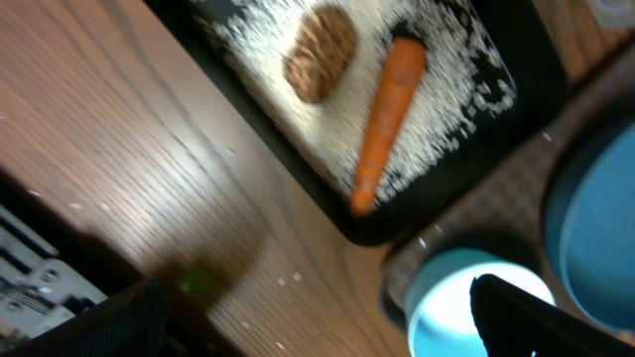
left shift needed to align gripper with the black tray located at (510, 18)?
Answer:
nope
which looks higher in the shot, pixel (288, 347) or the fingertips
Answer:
the fingertips
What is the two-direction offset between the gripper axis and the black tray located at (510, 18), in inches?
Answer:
right by 5.0 inches, then up by 3.0 inches
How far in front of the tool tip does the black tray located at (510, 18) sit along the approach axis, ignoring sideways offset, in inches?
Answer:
6.6 inches
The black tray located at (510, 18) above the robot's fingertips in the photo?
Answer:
yep
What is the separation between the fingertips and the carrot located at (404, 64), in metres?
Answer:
0.167 metres
